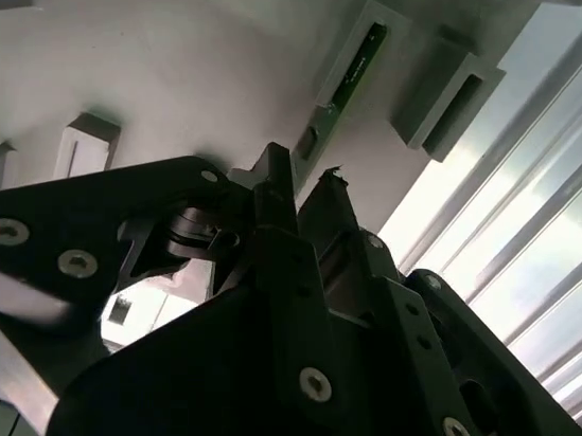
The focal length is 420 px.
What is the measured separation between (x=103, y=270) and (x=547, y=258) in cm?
21.1

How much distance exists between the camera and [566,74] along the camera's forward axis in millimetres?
164

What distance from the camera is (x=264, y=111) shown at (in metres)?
0.161

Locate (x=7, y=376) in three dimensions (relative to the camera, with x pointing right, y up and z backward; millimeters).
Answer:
(-44, -25, -64)

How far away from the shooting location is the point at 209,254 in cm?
10.8

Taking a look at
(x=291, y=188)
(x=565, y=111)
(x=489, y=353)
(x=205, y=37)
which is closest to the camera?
(x=489, y=353)

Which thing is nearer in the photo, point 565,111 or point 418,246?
point 565,111

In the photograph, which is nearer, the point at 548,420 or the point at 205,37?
the point at 548,420

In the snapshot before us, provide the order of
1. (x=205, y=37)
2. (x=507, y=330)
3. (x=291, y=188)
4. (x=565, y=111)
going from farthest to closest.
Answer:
1. (x=507, y=330)
2. (x=565, y=111)
3. (x=205, y=37)
4. (x=291, y=188)

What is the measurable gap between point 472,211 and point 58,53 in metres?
0.184

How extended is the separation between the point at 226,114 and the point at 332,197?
0.055 metres

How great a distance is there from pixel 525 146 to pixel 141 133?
159mm

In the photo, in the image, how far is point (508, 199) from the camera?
19.3 cm

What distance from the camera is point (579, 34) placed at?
0.156m

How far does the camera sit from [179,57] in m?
0.149

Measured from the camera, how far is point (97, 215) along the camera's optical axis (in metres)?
0.079

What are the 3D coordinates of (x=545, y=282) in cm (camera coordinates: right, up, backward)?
(12.9, -3.2, -21.9)

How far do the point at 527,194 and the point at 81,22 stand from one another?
0.196 metres

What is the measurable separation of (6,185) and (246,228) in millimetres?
131

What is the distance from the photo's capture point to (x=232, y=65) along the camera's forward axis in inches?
5.96

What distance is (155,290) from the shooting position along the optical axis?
0.719ft

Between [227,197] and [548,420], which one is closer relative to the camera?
[548,420]

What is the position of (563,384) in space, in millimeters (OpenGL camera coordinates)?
(164, -100, -262)
